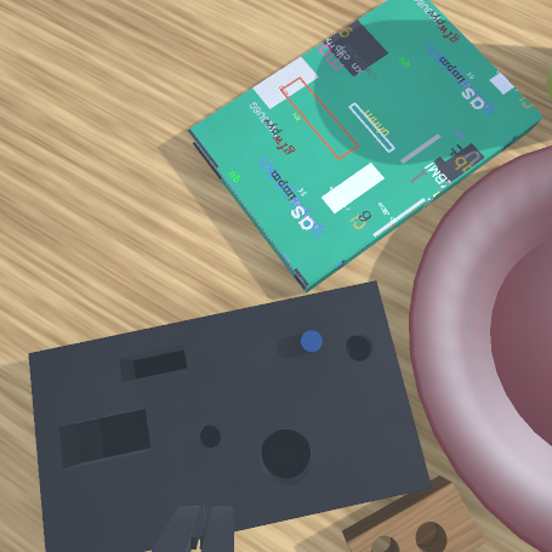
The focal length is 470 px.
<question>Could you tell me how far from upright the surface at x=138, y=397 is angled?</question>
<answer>~90 deg</answer>
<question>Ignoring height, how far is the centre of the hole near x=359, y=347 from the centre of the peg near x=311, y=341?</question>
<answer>~2.7 centimetres</answer>
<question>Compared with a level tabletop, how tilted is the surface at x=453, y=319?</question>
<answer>~19 deg</answer>
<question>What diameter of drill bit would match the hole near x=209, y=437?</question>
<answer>~1.3 centimetres</answer>
